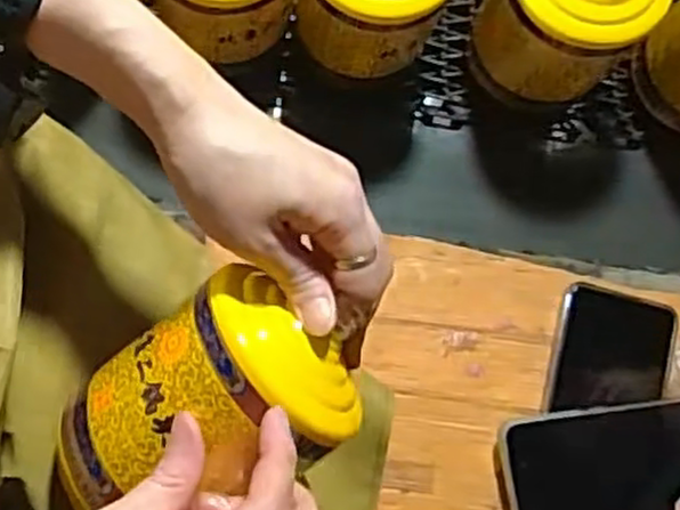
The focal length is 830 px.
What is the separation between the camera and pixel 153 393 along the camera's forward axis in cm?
37.3

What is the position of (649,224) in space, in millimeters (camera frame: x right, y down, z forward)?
(230, -25, 657)

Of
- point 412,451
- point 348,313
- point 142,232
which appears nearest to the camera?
point 348,313

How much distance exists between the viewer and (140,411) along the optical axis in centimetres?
37.3

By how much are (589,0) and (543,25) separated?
3.0cm

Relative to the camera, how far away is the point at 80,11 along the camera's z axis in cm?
32.5

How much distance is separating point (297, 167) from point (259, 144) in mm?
19

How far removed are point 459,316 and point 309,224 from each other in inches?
10.90

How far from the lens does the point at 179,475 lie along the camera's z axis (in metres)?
0.345

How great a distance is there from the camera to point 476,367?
612mm

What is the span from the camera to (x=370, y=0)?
504 mm

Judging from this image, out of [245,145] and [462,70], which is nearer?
[245,145]

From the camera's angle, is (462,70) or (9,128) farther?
(462,70)

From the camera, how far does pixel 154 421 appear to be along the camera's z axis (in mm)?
370

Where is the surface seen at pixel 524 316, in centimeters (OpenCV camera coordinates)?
(13.0, 4.3, 62.1)

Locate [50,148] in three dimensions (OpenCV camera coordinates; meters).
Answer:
(-0.168, -0.061, 0.463)

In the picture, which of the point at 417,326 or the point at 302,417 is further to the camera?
the point at 417,326

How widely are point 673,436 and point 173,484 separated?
38.4cm

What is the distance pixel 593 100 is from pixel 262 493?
0.453m

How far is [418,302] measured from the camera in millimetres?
613

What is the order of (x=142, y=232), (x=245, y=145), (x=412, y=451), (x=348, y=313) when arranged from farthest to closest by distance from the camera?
(x=412, y=451), (x=142, y=232), (x=348, y=313), (x=245, y=145)

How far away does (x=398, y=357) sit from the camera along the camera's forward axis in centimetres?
60.4

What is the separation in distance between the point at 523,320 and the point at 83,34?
400 millimetres
